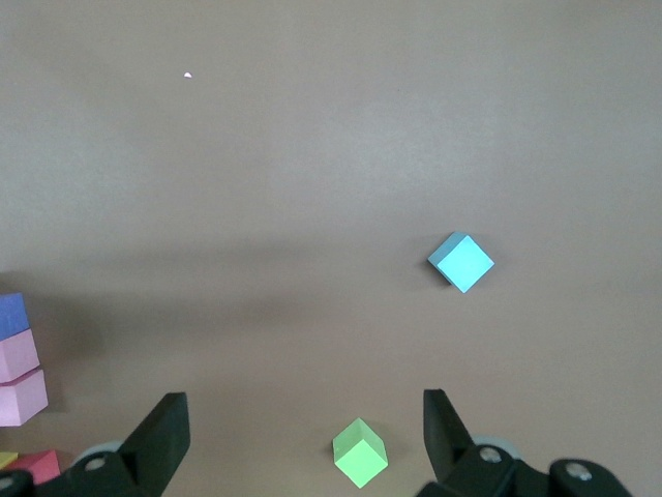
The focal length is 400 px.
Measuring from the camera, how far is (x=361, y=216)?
61.1cm

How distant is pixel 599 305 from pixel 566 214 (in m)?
0.160

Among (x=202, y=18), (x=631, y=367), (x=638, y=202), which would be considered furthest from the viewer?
(x=631, y=367)

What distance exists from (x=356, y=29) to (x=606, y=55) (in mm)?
368

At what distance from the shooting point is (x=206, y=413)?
0.655 metres

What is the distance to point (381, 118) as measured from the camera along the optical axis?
0.591 metres

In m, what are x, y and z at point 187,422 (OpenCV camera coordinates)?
(-0.057, 0.067, 0.155)

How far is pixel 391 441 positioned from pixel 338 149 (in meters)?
0.483

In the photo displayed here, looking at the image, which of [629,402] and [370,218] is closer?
[370,218]

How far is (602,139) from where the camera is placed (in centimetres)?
59.7

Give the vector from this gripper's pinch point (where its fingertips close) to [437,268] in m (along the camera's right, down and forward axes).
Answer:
(0.162, -0.033, 0.421)

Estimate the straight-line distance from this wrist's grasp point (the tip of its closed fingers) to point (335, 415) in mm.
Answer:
539

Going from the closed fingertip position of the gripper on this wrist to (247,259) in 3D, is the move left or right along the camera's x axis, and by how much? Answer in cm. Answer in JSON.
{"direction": "left", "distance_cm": 12.1}

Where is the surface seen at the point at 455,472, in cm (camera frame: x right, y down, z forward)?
(3.1, 5.7, 10.2)

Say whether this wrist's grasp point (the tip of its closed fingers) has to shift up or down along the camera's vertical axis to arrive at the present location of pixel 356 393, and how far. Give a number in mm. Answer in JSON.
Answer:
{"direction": "down", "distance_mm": 175}

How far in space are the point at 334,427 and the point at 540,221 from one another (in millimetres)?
466

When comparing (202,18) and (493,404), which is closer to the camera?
(202,18)

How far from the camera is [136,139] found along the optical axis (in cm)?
59.1

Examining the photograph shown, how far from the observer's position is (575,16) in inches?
22.51

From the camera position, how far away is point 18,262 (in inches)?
24.23

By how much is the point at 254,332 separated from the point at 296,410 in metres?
0.148

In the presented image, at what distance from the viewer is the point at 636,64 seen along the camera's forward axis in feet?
1.909

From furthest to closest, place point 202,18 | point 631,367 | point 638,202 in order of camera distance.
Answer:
1. point 631,367
2. point 638,202
3. point 202,18

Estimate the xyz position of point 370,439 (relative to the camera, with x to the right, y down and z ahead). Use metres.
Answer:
(0.059, 0.297, 0.626)

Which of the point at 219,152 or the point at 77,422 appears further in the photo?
the point at 77,422

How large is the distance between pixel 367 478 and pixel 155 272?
17.96 inches

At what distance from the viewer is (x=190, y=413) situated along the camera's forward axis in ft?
2.148
